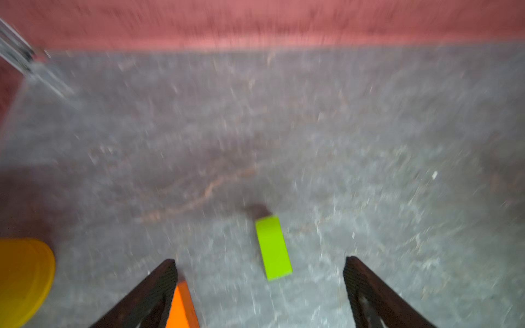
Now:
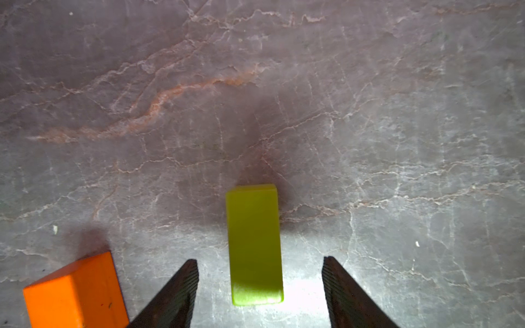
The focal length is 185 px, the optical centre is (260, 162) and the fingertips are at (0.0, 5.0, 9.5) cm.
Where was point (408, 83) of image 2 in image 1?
[323, 161]
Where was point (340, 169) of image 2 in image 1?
[305, 204]
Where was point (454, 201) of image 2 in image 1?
[362, 209]
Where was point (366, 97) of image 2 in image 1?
[307, 170]
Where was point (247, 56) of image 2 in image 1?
[250, 161]
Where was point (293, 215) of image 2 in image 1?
[288, 234]
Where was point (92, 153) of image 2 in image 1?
[173, 222]
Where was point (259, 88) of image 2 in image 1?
[258, 173]
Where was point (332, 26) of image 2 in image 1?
[285, 143]
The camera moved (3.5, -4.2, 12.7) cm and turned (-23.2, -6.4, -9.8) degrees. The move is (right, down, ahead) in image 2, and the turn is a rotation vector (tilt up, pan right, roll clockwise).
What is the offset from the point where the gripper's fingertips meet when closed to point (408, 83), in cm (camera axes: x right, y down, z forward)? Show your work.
Match in image 1: (323, 161)
Lens distortion: small
Without the rotation = (323, 161) rotated by (23.2, 6.4, 9.8) degrees = (359, 95)
Disparity in x = 359 − 408 = -49 px
Pixels from centre = 359 − 260 = 99 px
Depth = (focal length × move right − pixels from centre × move ahead) / disparity = (185 × 3.5 − 99 × 12.7) / (-49) = (647.5 − 1257.3) / (-49) = -609.8 / (-49) = 12.4 cm
Right of the camera ≈ 9.9 cm
Down from the camera ≈ -5.0 cm
From the fingertips = (right, down, depth) − fingertips = (9.9, -5.0, 12.4) − (0.0, 5.0, 9.5) = (9.9, -10.0, 2.9) cm
Between the fingers? no
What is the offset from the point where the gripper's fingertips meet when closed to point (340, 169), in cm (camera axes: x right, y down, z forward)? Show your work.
Match in image 1: (305, 204)
Lens distortion: small, but non-square pixels can throw off triangulation
Depth ≈ 13.1 cm
Right of the camera = (x − centre x) × depth / focal length = (340 − 260) × 13.1 / 185 = 5.7 cm
Down from the camera = (y − centre y) × depth / focal length = (169 − 162) × 13.1 / 185 = 0.5 cm
From the fingertips = (right, down, depth) − fingertips = (5.7, 0.5, 13.1) − (0.0, 5.0, 9.5) = (5.7, -4.5, 3.6) cm
Between the fingers? no
